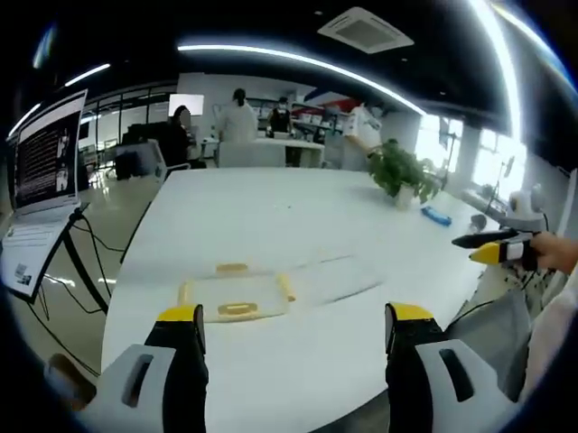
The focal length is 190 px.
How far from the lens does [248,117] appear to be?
2.165 meters

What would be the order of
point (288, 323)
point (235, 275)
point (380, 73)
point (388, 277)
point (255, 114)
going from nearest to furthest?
point (288, 323), point (235, 275), point (388, 277), point (255, 114), point (380, 73)

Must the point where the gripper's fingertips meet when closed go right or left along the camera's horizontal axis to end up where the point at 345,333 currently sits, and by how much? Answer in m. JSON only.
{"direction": "right", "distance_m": 0.084}

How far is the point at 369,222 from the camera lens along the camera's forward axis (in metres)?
0.649

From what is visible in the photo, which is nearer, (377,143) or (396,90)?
(377,143)

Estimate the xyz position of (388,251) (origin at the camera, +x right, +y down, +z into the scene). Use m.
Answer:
(0.265, 0.096, 0.492)

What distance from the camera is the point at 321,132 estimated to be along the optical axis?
480.7 cm

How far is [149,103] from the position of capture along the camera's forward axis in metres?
3.201

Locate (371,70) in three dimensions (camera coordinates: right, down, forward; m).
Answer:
(1.780, -3.405, 3.219)

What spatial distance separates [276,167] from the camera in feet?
4.119

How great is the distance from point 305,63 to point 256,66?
1248mm

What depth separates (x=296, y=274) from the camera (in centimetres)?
38.0

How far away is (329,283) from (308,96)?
229.03 inches

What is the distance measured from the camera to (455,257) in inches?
19.11

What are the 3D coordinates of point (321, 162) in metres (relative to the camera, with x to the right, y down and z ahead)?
(0.347, -0.702, 2.394)

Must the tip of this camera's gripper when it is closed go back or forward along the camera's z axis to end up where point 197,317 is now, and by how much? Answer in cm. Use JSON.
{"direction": "back", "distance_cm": 3.9}

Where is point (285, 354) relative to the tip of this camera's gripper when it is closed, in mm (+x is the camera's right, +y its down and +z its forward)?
(-11, 146, 97)

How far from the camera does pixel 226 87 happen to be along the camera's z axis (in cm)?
383.9

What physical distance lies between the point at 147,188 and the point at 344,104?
18.933 feet

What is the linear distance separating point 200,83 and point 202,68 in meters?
0.437

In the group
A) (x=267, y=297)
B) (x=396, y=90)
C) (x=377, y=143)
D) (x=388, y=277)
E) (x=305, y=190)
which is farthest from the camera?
(x=396, y=90)

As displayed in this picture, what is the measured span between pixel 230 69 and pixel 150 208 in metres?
4.913

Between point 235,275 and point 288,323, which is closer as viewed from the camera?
point 288,323

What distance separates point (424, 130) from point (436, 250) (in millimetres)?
5562

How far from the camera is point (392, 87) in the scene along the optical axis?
11.912ft

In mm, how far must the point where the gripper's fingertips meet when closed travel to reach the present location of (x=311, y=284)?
251

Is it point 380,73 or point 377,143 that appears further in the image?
point 380,73
